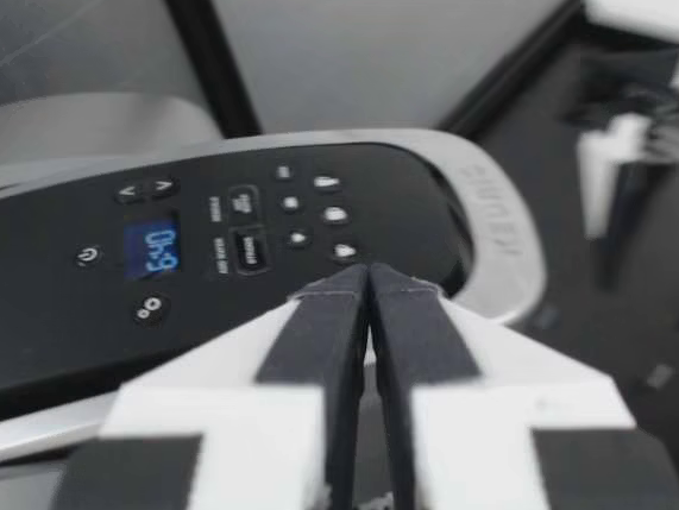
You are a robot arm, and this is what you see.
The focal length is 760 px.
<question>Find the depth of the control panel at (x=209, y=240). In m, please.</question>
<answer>0.236</answer>
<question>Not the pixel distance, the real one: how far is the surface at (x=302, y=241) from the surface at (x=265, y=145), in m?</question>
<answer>0.053</answer>
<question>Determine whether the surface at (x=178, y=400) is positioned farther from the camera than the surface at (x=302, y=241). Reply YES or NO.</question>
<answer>NO.</answer>
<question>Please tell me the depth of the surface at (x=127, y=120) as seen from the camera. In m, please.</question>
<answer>0.319</answer>
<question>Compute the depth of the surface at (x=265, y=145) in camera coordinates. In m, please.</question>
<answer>0.270</answer>
